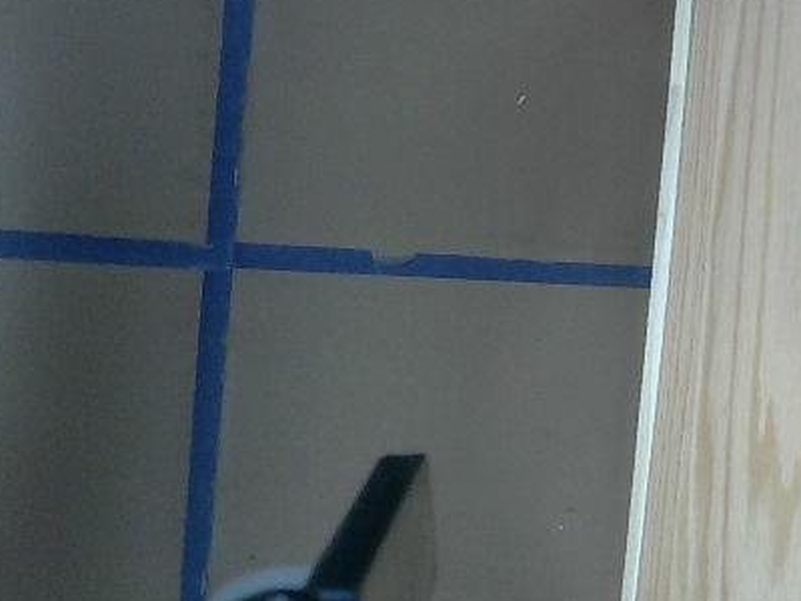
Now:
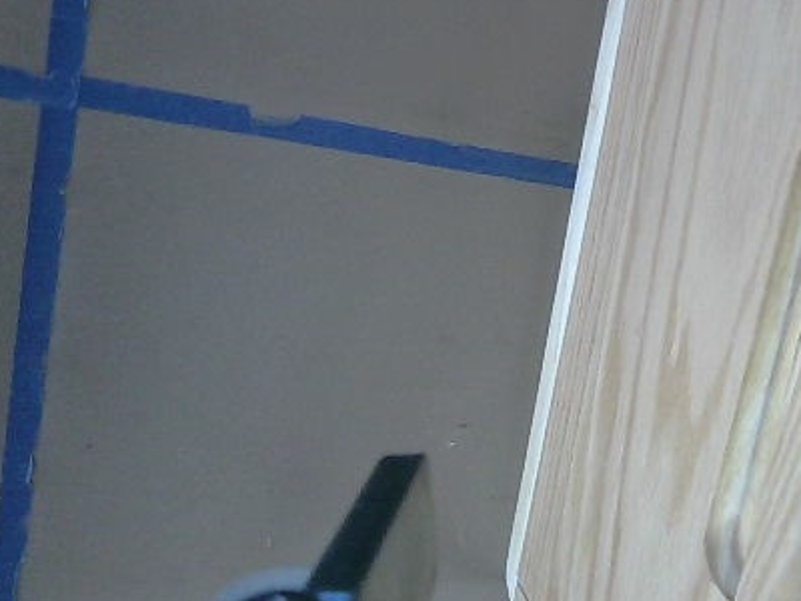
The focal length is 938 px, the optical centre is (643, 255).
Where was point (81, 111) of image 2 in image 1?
[235, 271]
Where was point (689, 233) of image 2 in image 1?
[764, 323]
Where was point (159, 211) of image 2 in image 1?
[302, 347]
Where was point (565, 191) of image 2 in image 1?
[643, 291]
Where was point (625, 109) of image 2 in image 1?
[692, 217]
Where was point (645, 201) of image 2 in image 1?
[720, 297]
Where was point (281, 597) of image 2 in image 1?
on the gripper
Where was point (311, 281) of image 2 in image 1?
[431, 394]
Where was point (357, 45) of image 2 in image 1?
[457, 187]
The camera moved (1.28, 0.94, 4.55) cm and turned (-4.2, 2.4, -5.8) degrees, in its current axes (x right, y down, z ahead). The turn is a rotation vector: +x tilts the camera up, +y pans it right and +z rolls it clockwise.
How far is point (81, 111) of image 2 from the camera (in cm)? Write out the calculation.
In image 1: (235, 271)
Lens distortion: small
Corrected for the turn = (235, 271) rotated by (4.2, -2.4, 5.8) degrees = (190, 158)
Parallax in x = 190 − 81 = 109 px
Pixels from centre = 190 − 643 = -453 px
Depth = (focal length × move right − pixels from centre × move ahead) / parallax = (938 × 1.28 − (-453) × 4.55) / 109 = (1200.64 − (-2061.15)) / 109 = 3261.79 / 109 = 29.9 cm
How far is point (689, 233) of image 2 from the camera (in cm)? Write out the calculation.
In image 1: (764, 323)
Lens distortion: small
Corrected for the turn = (764, 323) rotated by (4.2, -2.4, 5.8) degrees = (720, 264)
Parallax in x = 720 − 689 = 31 px
Pixels from centre = 720 − 643 = 77 px
Depth = (focal length × move right − pixels from centre × move ahead) / parallax = (938 × 1.28 − 77 × 4.55) / 31 = (1200.64 − 350.35) / 31 = 850.29 / 31 = 27.4 cm
